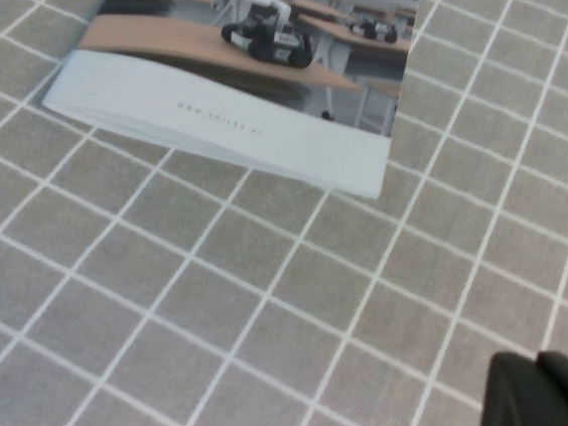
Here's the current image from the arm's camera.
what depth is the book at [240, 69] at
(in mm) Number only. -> 398
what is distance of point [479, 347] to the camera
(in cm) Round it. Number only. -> 33
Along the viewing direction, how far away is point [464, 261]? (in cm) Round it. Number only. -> 35
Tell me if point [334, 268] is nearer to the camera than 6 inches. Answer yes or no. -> No
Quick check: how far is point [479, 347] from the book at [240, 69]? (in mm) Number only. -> 224
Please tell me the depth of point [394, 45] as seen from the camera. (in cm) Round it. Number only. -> 44
